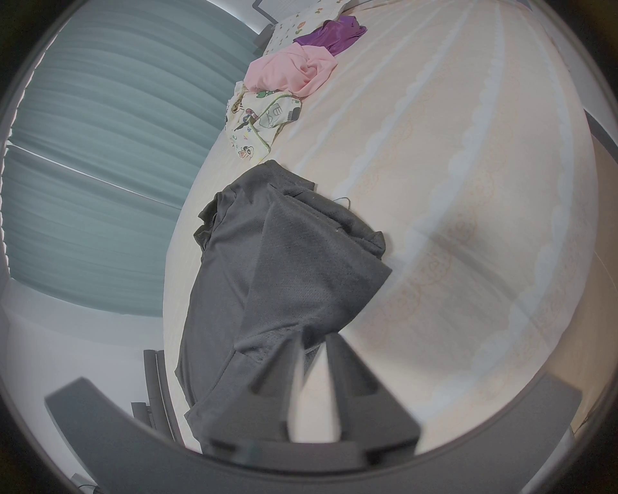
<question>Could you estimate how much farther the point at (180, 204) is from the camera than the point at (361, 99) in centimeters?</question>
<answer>114.3 centimeters more distance.</answer>
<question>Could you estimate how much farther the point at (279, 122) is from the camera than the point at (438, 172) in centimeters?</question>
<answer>15.4 centimeters more distance.</answer>
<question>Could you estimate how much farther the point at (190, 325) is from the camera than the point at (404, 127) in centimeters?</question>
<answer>19.8 centimeters more distance.</answer>
